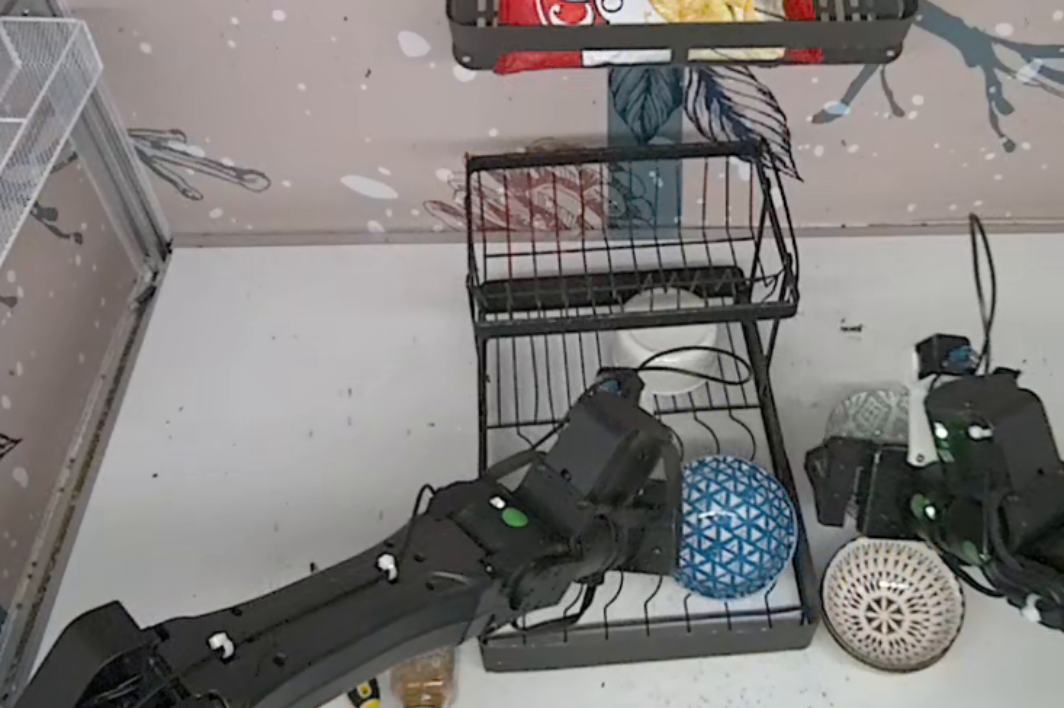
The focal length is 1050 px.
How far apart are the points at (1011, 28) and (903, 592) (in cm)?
58.6
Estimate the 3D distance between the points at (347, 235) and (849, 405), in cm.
62.7
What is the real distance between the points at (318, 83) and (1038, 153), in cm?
80.5
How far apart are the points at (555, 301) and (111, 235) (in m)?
0.53
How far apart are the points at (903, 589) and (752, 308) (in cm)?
28.8
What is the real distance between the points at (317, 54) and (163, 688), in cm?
78.4
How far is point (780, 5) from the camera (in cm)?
89.9
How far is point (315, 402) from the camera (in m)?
1.09
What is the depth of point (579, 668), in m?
0.89
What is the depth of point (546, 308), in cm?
113.0
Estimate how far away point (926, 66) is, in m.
1.10
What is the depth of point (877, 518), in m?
0.74
